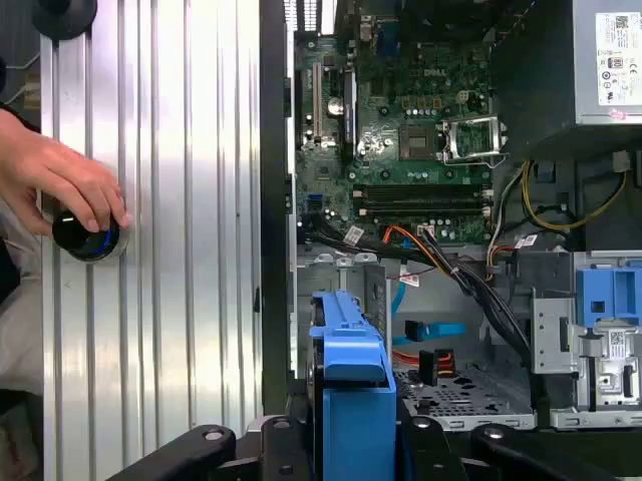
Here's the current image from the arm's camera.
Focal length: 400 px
Does the disk at column 352, row 386 sit beyond the 0.058 m mark from the camera? Format: JSON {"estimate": true}
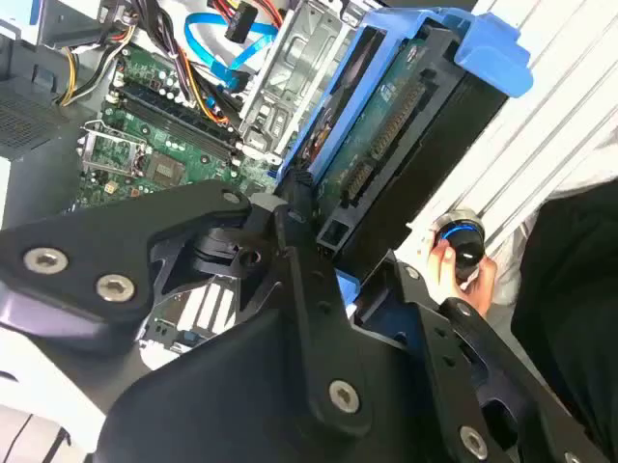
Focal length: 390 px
Does the spot at pixel column 475, row 154 sit beyond the 0.69 m mark from the camera? Format: JSON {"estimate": false}
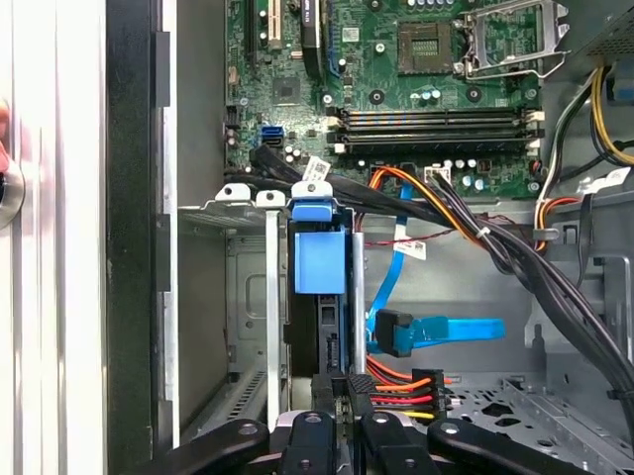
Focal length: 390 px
Does the spot at pixel column 512, row 132 sit beyond the 0.1 m mark from the camera? Format: JSON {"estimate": true}
